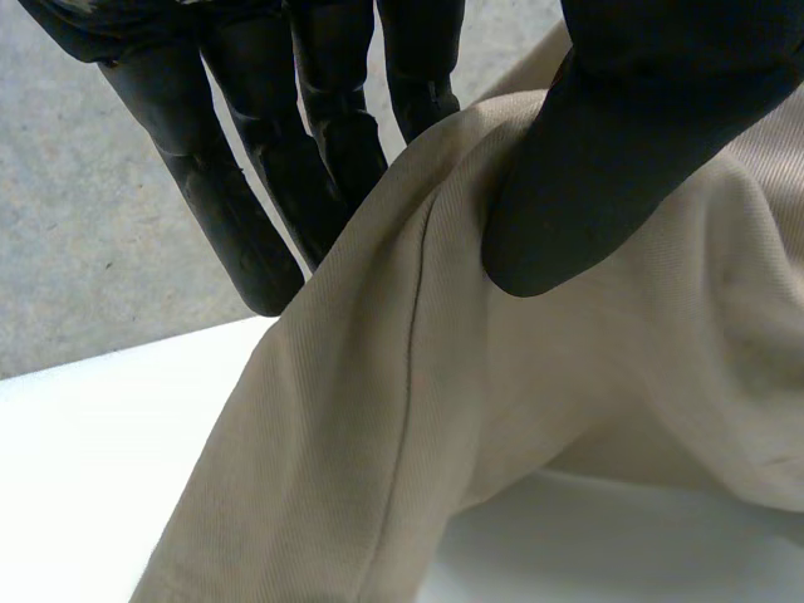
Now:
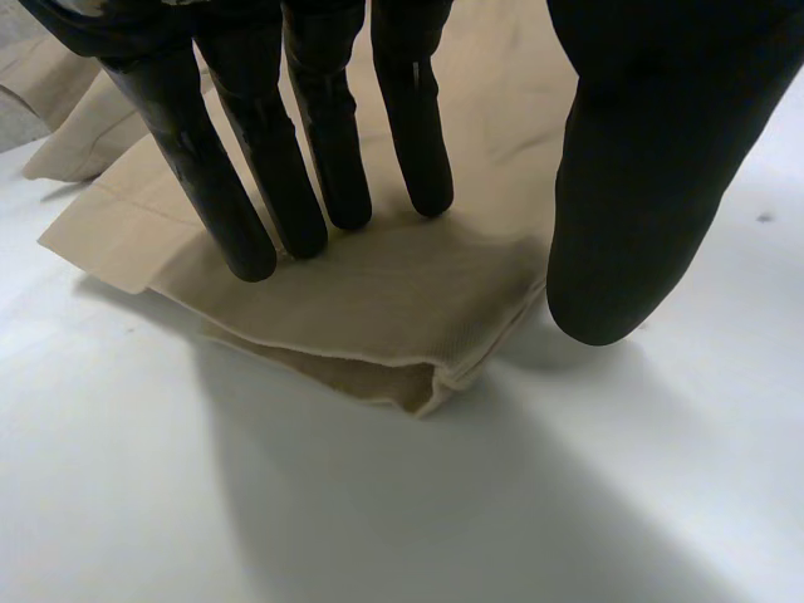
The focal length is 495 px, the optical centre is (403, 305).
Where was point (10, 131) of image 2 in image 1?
[96, 340]
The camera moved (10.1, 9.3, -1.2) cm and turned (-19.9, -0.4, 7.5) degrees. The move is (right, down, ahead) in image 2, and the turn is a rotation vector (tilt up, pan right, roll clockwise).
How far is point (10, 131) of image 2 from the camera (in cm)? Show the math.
In image 1: (96, 340)
Lens distortion: small
Corrected for the turn = (96, 340) rotated by (19.9, 0.4, -7.5) degrees = (90, 207)
Disparity in x = 90 - 10 = 80 px
Pixels from centre = 90 - 403 = -313 px
Depth = (focal length * move right - pixels from centre * move ahead) / disparity = (495 * 10.1 - (-313) * (-1.2)) / 80 = (4999.5 - 375.6) / 80 = 4623.9 / 80 = 57.8 cm
